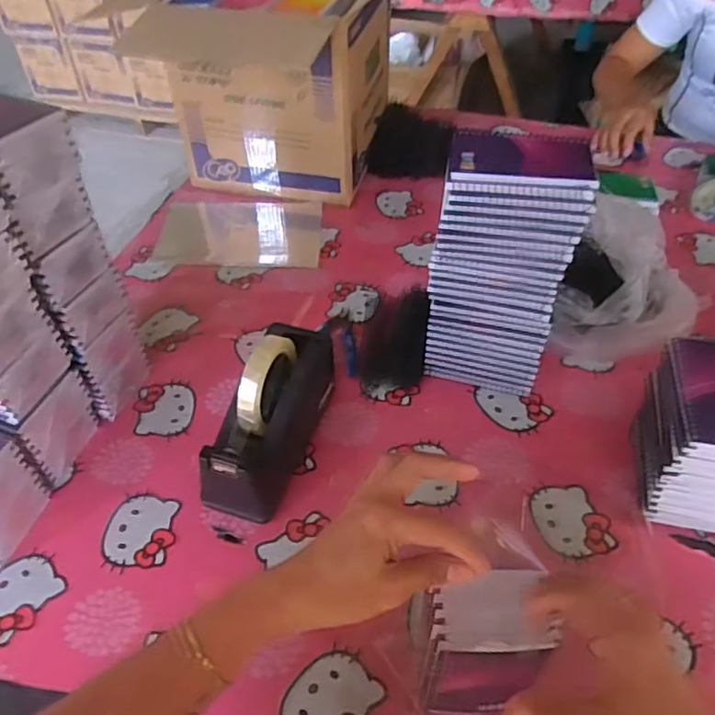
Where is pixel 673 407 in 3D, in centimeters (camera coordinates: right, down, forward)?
(29.7, 4.7, 58.7)

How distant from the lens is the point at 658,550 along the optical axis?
0.615m

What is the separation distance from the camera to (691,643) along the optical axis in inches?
22.10

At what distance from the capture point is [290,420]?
2.144 ft

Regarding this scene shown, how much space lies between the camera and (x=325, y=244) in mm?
984

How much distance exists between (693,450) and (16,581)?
0.645 meters

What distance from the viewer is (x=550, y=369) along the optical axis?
80.0 centimetres

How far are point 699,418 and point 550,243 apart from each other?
0.208 m

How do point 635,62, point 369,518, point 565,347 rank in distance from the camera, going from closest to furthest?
1. point 369,518
2. point 565,347
3. point 635,62

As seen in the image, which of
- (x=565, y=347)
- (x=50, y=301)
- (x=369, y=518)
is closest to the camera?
(x=369, y=518)

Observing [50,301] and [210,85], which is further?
[210,85]

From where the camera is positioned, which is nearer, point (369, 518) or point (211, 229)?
point (369, 518)

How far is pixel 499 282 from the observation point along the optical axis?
2.157 ft

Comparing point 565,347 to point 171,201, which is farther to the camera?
point 171,201

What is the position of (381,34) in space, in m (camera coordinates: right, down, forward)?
(0.041, -0.547, 1.059)

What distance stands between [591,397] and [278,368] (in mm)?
379

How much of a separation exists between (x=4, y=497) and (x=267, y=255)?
659 millimetres

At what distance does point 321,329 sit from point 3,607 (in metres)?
0.471

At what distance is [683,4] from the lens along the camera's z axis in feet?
3.870

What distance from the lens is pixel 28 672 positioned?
21.78 inches

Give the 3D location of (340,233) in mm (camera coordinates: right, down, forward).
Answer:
(-28, -201, 1015)

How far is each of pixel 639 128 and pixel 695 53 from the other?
28.4 cm

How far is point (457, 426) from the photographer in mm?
738
